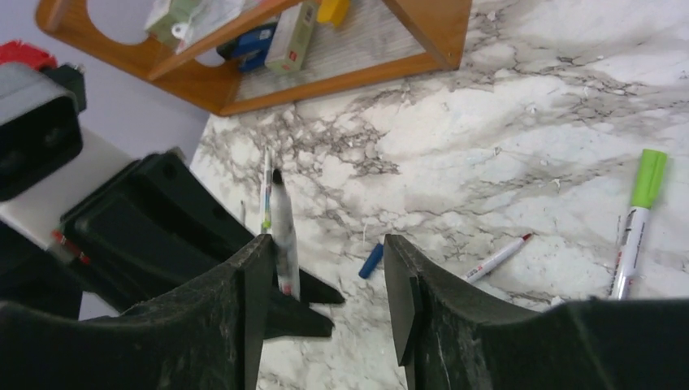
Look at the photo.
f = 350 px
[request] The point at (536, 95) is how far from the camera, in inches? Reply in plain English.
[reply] The distance between the lens and the point at (536, 95) is 12.0 inches.
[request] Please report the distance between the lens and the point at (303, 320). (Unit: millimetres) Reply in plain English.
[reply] The depth of the point at (303, 320) is 172 millimetres.
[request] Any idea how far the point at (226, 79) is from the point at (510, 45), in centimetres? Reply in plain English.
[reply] The distance separating the point at (226, 79) and the point at (510, 45) is roughly 53.1 centimetres.
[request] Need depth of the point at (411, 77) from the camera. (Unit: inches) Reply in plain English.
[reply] The point at (411, 77) sits 16.0 inches from the camera.
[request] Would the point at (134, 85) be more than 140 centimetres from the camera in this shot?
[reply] No
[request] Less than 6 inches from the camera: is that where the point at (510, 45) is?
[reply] No
